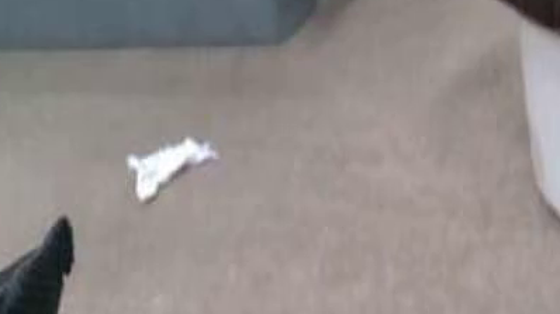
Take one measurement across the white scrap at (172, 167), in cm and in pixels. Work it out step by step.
Actual size ≈ 11.2 cm
Edges: (133, 179), (217, 154)
Size in pixels = √((217 − 133)² + (179 − 154)²) = 88 px
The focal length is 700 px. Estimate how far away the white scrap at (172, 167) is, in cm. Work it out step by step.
Distance from the camera = focal length × actual size / size in pixels = 700 × 11.2 / 88 = 89.1 cm
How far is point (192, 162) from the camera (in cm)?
91.5
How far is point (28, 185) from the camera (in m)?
1.00
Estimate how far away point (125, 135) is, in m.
1.03
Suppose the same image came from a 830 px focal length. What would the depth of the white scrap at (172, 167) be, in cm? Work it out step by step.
Distance from the camera = focal length × actual size / size in pixels = 830 × 11.2 / 88 = 105.6 cm
